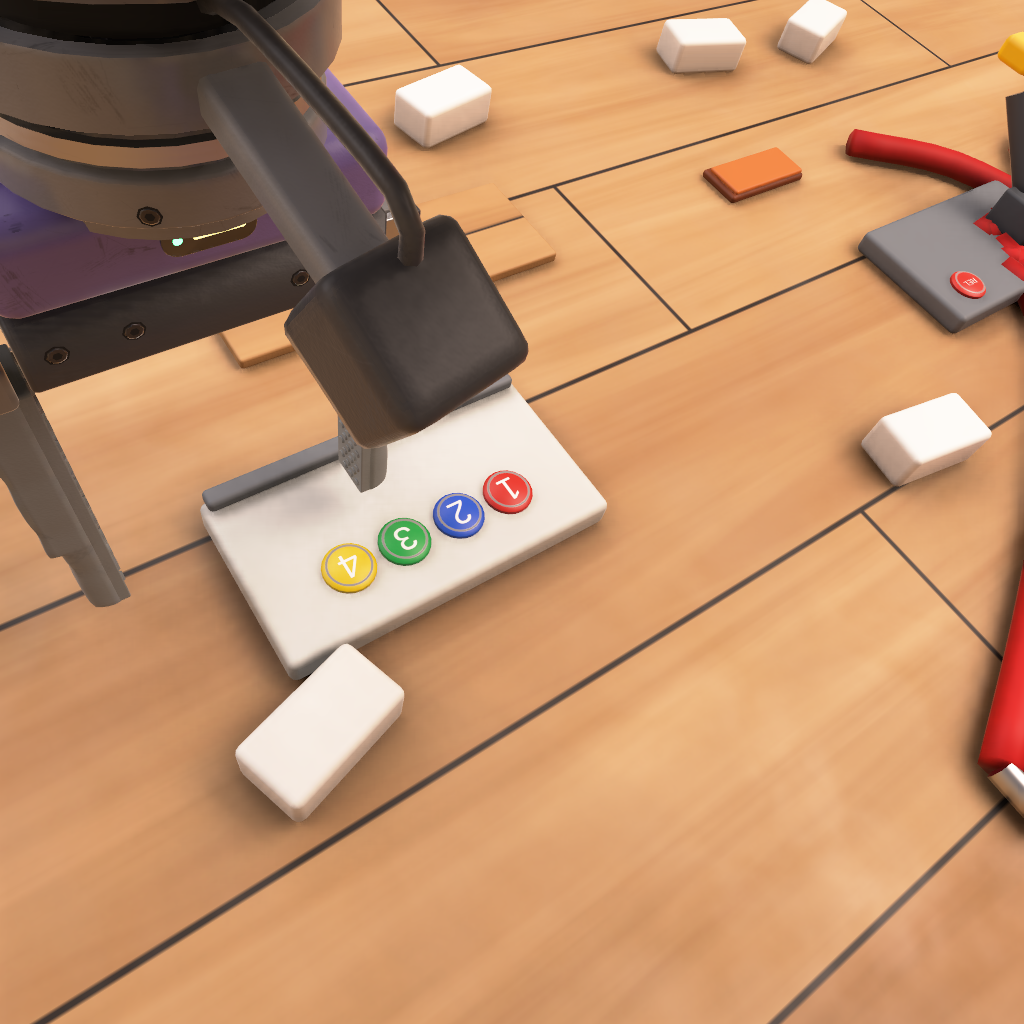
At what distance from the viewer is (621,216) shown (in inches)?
18.16

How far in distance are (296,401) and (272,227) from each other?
0.630 ft

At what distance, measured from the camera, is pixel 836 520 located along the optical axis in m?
0.373

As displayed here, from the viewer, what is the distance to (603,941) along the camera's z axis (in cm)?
26.5

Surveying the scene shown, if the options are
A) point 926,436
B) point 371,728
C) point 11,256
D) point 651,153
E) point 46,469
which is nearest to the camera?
point 11,256

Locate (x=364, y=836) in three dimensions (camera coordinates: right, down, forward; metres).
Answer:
(-0.047, 0.104, 0.270)

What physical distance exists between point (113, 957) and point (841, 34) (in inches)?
27.82

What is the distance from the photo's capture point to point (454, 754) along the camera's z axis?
28.9 centimetres

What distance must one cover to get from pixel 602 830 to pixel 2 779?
0.628ft

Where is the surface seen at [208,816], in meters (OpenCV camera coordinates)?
(-0.096, 0.096, 0.265)

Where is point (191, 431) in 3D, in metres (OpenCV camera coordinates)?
(-0.130, -0.033, 0.340)

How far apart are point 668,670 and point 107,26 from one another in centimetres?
26.5

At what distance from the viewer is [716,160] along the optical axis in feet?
1.658

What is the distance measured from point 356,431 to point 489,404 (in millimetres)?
233

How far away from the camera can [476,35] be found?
0.534m

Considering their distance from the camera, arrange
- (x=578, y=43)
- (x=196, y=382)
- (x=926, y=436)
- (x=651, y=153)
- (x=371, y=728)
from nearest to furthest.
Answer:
(x=371, y=728)
(x=196, y=382)
(x=926, y=436)
(x=651, y=153)
(x=578, y=43)

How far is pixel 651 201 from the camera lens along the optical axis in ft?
1.552

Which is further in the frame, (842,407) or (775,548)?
(842,407)

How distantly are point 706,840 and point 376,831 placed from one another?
11.2 centimetres

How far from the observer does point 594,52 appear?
54.7cm

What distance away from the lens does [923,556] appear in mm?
370
